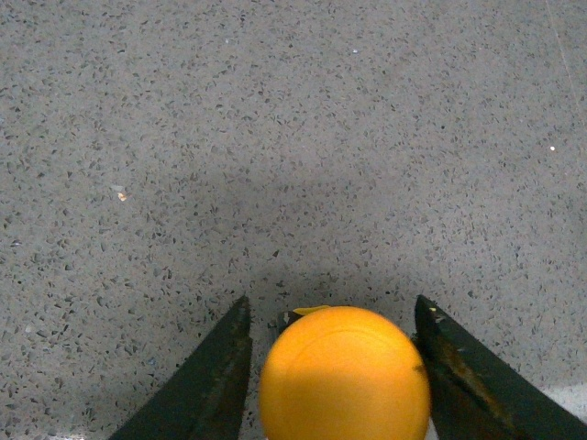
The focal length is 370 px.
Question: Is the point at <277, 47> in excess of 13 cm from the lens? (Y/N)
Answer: Y

